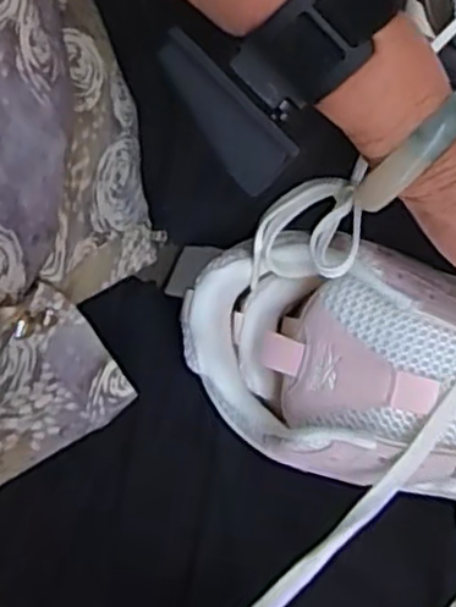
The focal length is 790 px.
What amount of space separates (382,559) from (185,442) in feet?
0.346

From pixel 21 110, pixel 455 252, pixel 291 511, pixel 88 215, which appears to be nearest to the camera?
pixel 21 110

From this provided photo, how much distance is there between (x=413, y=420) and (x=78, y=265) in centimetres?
15.7

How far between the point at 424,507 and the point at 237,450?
0.091m

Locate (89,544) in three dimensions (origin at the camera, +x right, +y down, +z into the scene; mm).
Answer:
(-65, 113, 427)

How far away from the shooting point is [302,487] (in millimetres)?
391

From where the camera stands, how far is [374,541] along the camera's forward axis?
0.372 metres

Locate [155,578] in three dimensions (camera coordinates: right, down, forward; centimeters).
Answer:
(-3.3, 12.8, 42.3)

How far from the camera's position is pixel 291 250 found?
39.2 cm

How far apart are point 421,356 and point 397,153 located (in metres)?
0.108

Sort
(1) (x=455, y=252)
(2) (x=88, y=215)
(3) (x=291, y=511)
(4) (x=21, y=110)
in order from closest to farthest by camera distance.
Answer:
(4) (x=21, y=110) < (1) (x=455, y=252) < (2) (x=88, y=215) < (3) (x=291, y=511)

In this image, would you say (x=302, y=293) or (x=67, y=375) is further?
(x=302, y=293)

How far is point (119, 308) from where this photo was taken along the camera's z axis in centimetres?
42.9

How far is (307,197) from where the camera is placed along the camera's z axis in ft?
1.194

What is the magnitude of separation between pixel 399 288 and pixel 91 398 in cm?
13.8

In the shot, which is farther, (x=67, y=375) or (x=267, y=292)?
(x=267, y=292)

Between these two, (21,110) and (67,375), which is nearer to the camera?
(21,110)

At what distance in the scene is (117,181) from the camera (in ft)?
1.159

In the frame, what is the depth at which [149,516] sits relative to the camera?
41.8 cm

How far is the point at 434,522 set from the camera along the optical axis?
380 millimetres

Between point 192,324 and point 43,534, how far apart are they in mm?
132

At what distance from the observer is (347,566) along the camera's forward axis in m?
0.376

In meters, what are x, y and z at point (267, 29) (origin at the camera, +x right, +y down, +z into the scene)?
(0.014, -0.098, 0.272)
